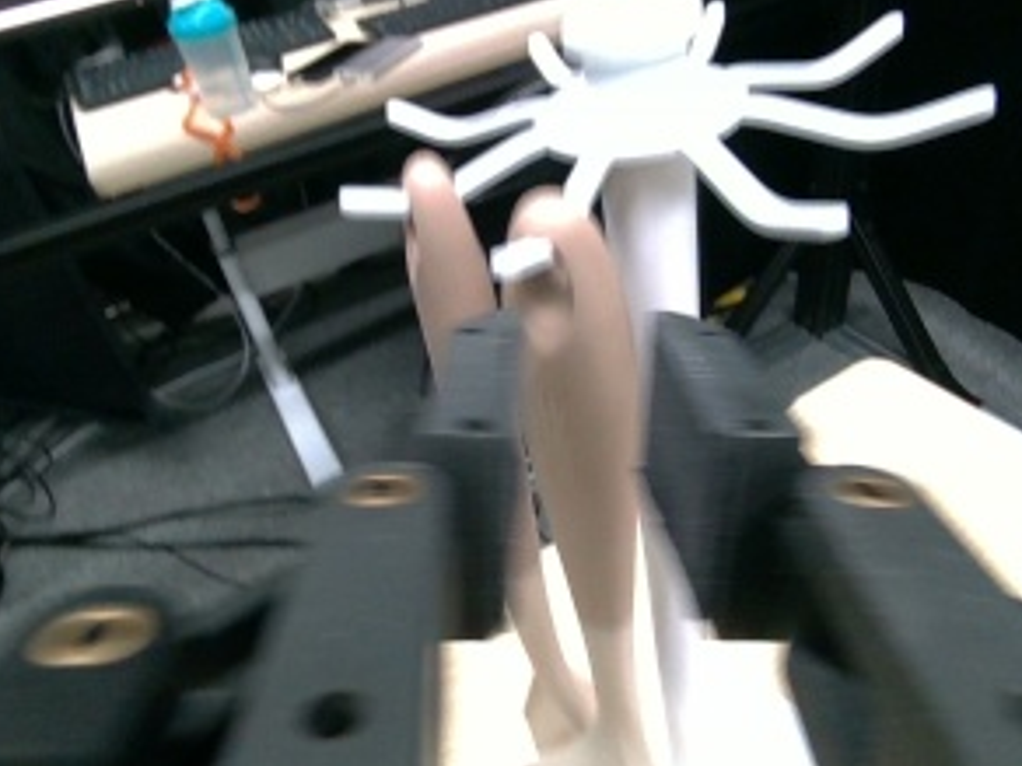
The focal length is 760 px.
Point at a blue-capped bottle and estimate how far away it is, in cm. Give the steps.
Location: (204, 22)
Opposite edges: (187, 63), (238, 38)
Size in the image = sqrt((238 - 187)^2 + (63 - 38)^2) = 57 px
Actual size ≈ 7.6 cm
Distance = focal length * actual size / size in the image = 760 * 7.6 / 57 = 101.3 cm
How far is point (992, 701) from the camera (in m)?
0.050
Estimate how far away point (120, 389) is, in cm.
156.9
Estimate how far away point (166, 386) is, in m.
1.867
